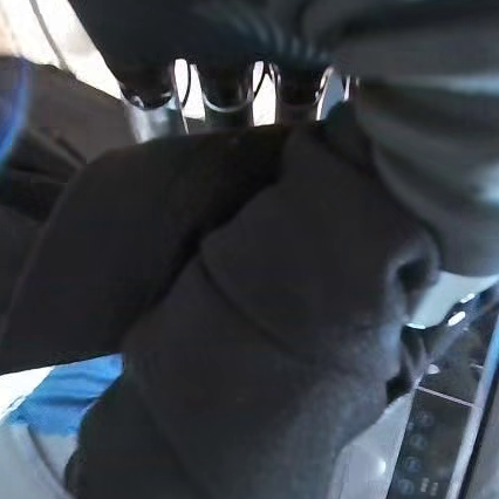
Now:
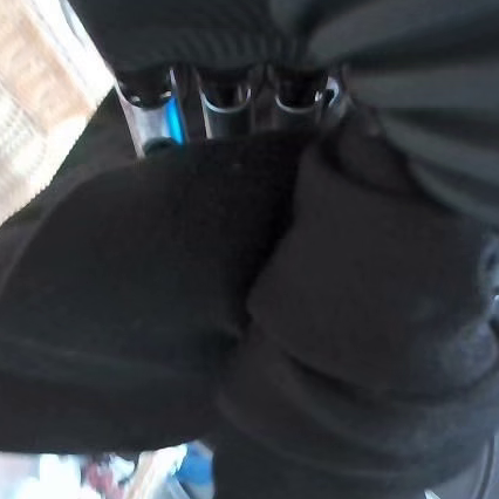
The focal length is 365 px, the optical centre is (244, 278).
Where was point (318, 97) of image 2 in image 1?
on the gripper
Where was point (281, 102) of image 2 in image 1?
on the gripper
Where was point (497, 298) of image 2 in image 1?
on the gripper
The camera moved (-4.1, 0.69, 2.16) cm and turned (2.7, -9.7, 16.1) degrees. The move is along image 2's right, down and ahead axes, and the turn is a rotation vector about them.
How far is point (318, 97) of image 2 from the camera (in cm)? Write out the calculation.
Same point in image 1: it moves with the camera, so can't triangulate
Estimated depth ~ 11.4 cm
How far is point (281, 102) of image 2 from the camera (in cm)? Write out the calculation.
Same point in image 1: it moves with the camera, so can't triangulate
Estimated depth ~ 11.6 cm
